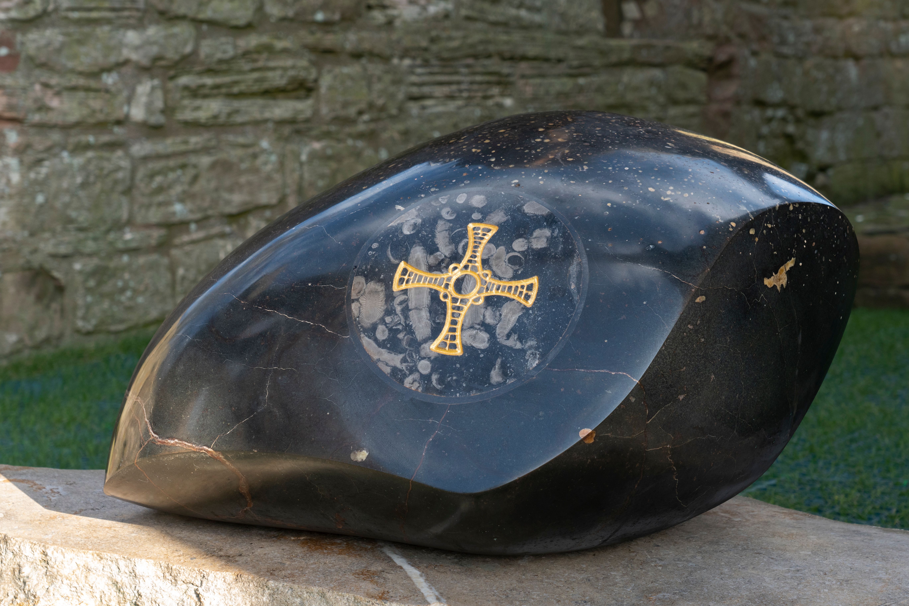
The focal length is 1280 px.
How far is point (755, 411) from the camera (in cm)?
134.1
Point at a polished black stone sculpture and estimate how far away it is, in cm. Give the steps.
Pixel: (497, 341)
Endpoints: (115, 433), (857, 264)
Size in pixels = sqrt((857 - 115)^2 + (433 - 264)^2) = 761 px
Real size: about 80.0 cm
Distance from the camera = focal length * real size / size in pixels = 1280 * 80.0 / 761 = 134.6 cm
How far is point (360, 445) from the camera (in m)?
1.31
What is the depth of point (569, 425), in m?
1.27
